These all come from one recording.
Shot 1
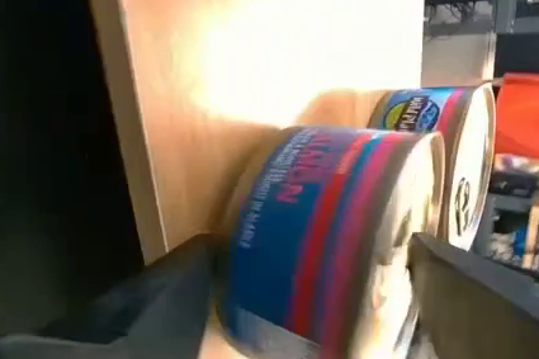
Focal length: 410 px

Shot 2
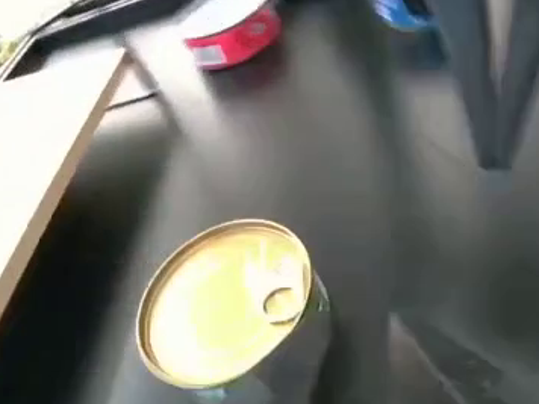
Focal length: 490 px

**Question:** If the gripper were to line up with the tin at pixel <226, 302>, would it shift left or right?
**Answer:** left

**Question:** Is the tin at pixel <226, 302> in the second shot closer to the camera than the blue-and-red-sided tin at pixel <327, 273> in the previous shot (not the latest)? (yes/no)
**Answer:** No.

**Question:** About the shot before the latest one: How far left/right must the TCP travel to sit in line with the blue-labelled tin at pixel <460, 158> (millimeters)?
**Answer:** right by 72

